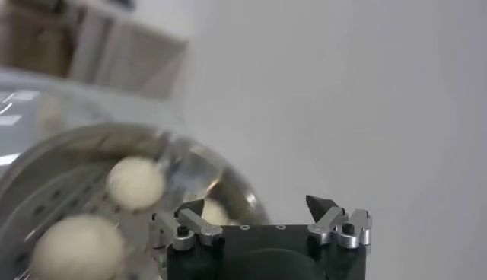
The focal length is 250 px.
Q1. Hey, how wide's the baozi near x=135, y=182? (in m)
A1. The physical width of the baozi near x=135, y=182 comes out to 0.074 m.

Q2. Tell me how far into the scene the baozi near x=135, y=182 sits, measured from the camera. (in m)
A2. The baozi near x=135, y=182 lies at roughly 0.339 m from the camera.

